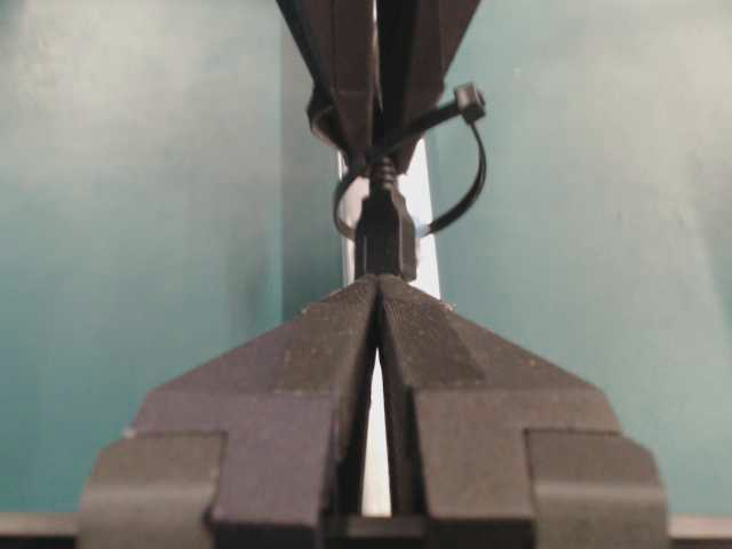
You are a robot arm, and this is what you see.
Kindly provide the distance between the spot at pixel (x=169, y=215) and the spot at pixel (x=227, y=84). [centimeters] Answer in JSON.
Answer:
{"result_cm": 6.4}
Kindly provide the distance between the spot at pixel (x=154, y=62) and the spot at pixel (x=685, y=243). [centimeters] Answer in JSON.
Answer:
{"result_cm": 22.2}
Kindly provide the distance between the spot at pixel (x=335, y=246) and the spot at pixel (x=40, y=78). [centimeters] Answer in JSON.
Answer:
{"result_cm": 13.8}
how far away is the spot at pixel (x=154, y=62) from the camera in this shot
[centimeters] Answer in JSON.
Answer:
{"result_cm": 29.7}
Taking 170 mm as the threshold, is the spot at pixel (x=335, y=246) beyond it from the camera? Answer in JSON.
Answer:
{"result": true}
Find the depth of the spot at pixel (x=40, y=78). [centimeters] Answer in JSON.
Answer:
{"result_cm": 28.9}
